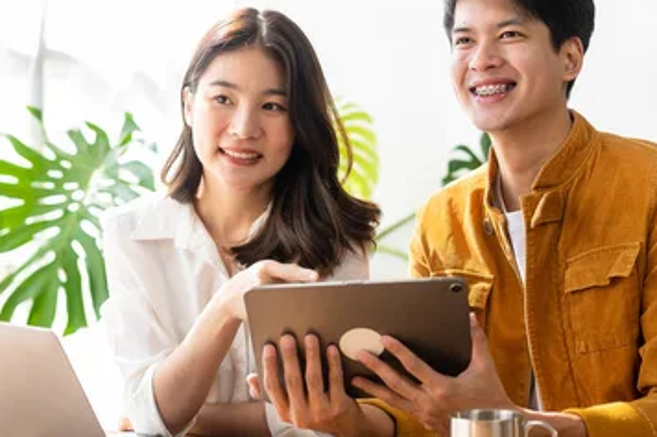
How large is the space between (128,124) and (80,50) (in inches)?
17.5

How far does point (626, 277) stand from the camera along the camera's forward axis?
2.01 m

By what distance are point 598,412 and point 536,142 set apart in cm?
59

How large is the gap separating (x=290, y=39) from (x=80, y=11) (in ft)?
5.83

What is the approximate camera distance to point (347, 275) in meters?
2.24

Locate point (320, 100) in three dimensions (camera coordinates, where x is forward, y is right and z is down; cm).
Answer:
(221, -1, -21)

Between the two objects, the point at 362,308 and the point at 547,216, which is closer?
the point at 362,308

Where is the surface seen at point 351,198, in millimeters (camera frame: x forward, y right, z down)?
(2316, 43, -38)

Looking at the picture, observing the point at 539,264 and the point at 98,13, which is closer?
the point at 539,264

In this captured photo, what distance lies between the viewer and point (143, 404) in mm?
1991

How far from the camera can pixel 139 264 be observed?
2.16 metres

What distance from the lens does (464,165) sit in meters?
3.91

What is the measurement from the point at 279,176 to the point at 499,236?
0.43m

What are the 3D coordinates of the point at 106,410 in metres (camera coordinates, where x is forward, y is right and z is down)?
(3.80, -0.68, 0.58)

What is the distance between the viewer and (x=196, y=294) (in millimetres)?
2172

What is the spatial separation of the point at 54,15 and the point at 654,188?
2.21 m

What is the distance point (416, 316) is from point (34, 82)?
91.3 inches

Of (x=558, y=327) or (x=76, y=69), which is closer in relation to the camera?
(x=558, y=327)

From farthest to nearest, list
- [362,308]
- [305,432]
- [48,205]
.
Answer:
[48,205] > [305,432] > [362,308]

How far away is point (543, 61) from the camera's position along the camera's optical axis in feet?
6.90

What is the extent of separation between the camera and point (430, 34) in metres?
4.20

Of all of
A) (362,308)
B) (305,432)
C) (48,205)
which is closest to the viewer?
(362,308)

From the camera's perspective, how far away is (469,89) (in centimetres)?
213
